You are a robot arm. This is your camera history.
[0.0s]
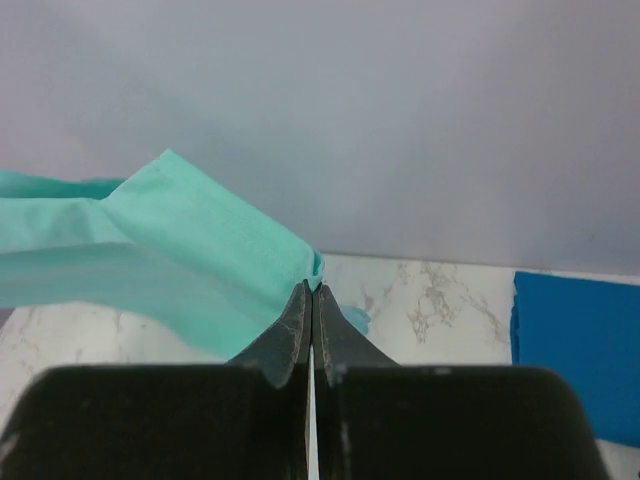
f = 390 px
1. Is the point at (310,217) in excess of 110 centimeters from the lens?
No
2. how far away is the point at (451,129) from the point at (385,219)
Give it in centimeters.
17.6
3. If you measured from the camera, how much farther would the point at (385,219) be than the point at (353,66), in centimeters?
17.6
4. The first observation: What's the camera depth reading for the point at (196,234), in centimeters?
19.7
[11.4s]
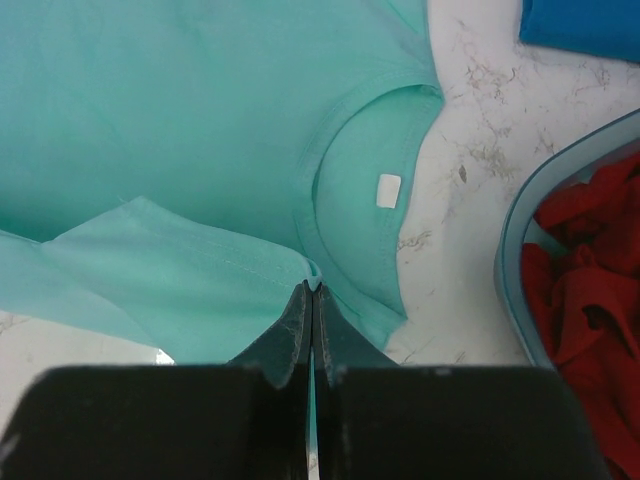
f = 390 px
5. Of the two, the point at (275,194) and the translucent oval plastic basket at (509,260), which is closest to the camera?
translucent oval plastic basket at (509,260)
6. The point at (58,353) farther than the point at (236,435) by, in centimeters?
24.3
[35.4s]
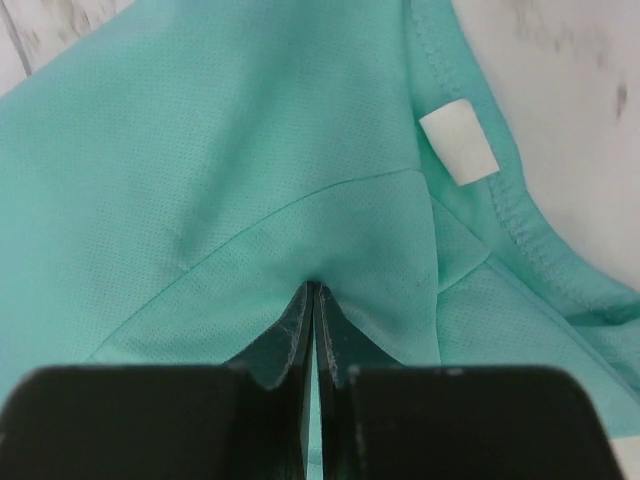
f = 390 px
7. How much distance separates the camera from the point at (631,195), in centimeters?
13.2
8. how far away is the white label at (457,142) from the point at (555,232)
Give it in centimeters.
4.8
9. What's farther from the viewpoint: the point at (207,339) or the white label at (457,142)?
point at (207,339)
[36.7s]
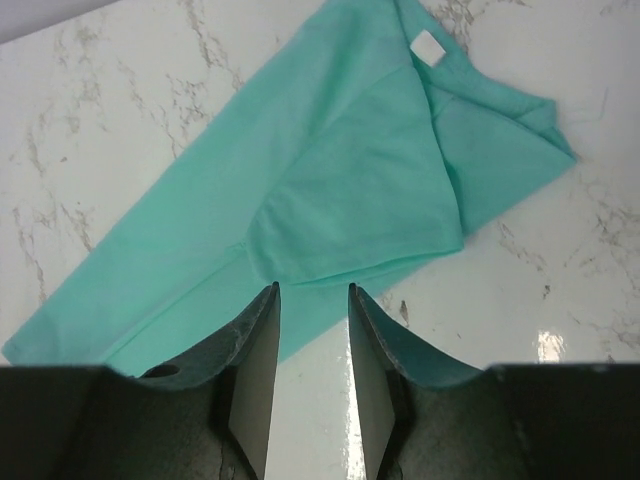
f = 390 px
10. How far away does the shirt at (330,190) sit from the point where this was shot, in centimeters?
30.8
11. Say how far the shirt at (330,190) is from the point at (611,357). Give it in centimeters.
21.3
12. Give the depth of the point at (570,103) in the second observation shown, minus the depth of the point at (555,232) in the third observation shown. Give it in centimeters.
17.3
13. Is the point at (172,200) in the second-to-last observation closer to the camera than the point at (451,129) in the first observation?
Yes
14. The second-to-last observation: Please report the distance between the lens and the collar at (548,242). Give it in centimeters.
13.7
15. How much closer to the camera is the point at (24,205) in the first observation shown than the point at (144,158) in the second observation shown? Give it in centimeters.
8.9
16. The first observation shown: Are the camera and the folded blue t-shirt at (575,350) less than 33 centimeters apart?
No
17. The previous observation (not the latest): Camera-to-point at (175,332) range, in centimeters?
15.8
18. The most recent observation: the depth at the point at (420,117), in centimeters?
28.5
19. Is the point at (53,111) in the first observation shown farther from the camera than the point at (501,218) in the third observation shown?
Yes
